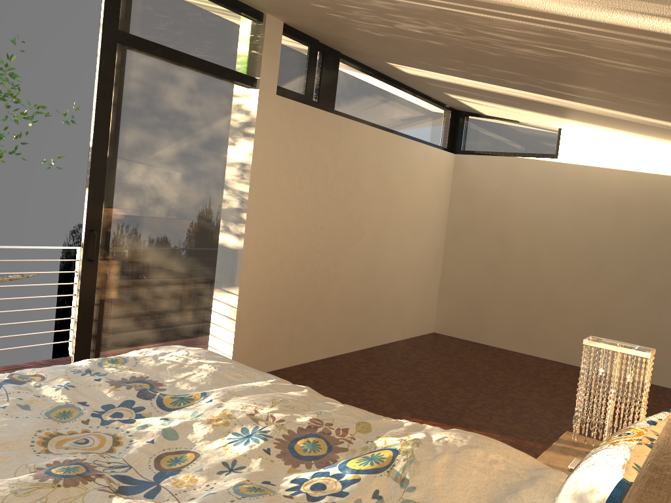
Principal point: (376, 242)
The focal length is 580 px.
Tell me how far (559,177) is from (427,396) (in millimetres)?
2760

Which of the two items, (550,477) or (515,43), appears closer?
(550,477)

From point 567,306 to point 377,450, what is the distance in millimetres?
4526

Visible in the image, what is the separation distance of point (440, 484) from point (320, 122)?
3.42 m

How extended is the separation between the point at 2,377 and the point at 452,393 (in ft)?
9.92

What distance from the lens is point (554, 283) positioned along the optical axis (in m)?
5.70

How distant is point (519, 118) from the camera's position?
5.84 m

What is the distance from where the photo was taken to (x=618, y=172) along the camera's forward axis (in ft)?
17.7

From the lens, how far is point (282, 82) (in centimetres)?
405

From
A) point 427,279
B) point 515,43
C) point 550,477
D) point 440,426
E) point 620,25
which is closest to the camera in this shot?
point 550,477

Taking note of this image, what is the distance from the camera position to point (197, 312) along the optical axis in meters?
3.68

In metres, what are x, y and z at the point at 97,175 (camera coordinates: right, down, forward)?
(-1.45, -0.35, 3.01)

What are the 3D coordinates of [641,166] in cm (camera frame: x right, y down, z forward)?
(242, -70, 529)

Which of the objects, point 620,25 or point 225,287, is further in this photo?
point 225,287

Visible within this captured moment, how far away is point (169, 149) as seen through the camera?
3.36m

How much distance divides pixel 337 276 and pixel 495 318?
6.70 ft

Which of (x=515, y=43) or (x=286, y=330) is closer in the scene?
(x=515, y=43)

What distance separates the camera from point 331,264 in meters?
4.72

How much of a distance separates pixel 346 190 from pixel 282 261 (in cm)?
91

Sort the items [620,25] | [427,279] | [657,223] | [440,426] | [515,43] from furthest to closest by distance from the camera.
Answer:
[427,279] → [657,223] → [440,426] → [515,43] → [620,25]

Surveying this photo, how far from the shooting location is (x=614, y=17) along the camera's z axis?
7.36ft

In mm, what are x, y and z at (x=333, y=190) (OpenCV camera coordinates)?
(-337, -415, 4629)

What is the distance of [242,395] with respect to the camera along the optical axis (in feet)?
6.23
